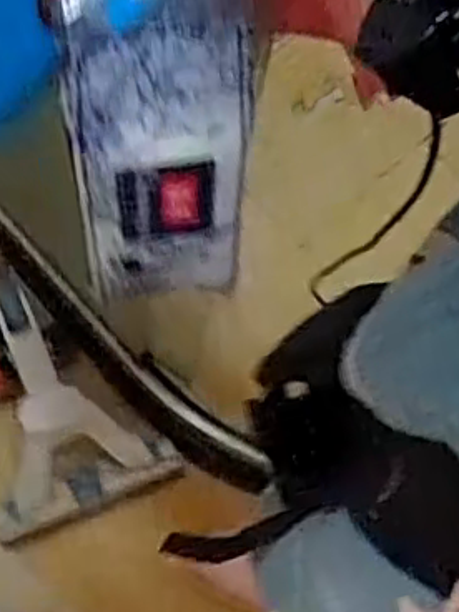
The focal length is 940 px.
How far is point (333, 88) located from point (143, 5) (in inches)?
50.86

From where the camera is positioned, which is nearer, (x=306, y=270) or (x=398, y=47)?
(x=398, y=47)

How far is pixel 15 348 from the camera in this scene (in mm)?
1139

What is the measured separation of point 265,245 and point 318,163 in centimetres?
25.8

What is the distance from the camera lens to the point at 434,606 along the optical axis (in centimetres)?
36.7

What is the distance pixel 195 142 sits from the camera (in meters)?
0.541

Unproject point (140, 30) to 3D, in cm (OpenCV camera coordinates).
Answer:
(-4.7, -14.6, 49.3)

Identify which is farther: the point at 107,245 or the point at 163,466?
the point at 163,466

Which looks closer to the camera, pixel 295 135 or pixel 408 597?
pixel 408 597

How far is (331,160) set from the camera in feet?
5.842

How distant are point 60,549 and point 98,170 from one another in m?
0.940

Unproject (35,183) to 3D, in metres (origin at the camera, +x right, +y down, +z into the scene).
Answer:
(-0.286, -0.181, 1.369)

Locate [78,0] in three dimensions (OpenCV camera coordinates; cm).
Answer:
(-7.6, -15.5, 46.8)

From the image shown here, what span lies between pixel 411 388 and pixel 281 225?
1.268m

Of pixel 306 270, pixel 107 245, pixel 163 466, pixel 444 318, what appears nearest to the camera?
pixel 444 318

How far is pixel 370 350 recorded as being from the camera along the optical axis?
427mm

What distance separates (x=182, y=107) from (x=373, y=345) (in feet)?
0.625

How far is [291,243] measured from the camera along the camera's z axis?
5.336 feet

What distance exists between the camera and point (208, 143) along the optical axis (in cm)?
54.5

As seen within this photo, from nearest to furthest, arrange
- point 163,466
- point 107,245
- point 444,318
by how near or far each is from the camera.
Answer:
point 444,318, point 107,245, point 163,466

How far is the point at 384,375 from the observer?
0.401 meters

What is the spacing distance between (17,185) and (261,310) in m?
0.502

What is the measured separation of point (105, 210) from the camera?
1.879 ft
